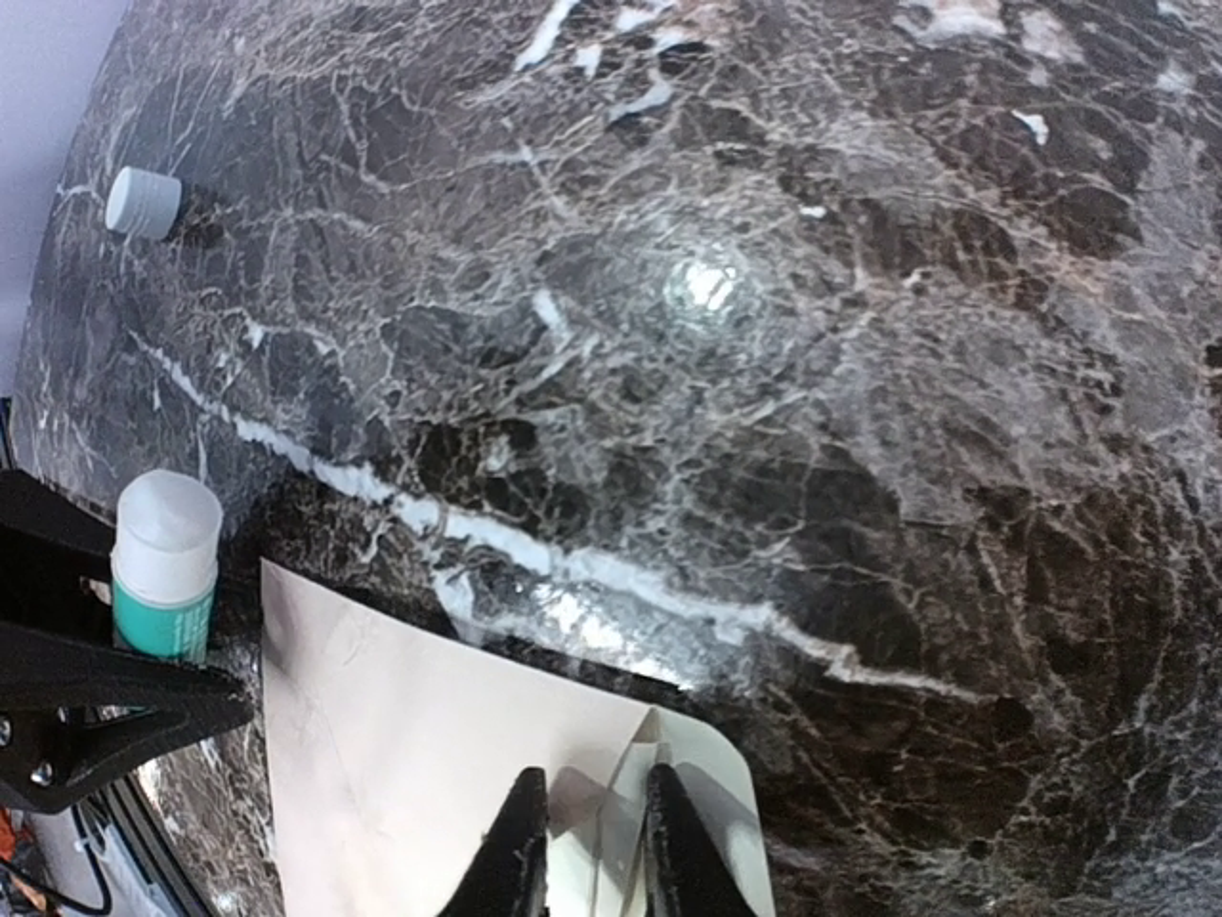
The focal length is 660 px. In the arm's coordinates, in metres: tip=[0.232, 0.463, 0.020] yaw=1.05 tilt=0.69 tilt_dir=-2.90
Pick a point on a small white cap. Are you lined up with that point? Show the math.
Small white cap: pixel (146, 199)
Spot straight below the gripper: (595, 792)
Error right in the picture ~ -0.174 m
Error up in the picture ~ 0.146 m
Picture right, in the arm's axes = (cos(yaw), sin(yaw)) = (cos(1.05), sin(1.05)) = (0.498, 0.867)
Picture up, in the arm's axes = (-sin(yaw), cos(yaw)) = (-0.867, 0.498)
Move = error right * picture right + error up * picture up = -0.174 * (0.498, 0.867) + 0.146 * (-0.867, 0.498) = (-0.213, -0.078) m
New position = tip + move = (0.232, 0.463) + (-0.213, -0.078) = (0.019, 0.385) m
Distance to move = sqrt((-0.213)**2 + (-0.078)**2) = 0.227 m
Lined up (within 0.02 m)? 0.227 >= 0.02, so no
